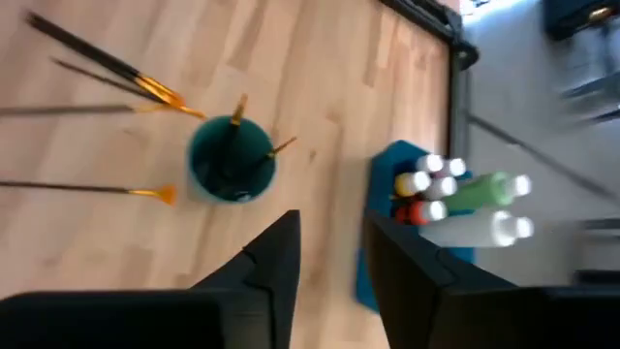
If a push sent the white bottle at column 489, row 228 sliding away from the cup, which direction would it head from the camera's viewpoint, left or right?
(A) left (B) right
B

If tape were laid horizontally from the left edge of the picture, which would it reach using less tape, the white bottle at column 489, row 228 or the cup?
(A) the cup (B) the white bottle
A

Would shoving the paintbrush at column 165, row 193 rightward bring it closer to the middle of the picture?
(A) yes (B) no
A

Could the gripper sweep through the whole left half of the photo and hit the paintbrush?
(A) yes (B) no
A

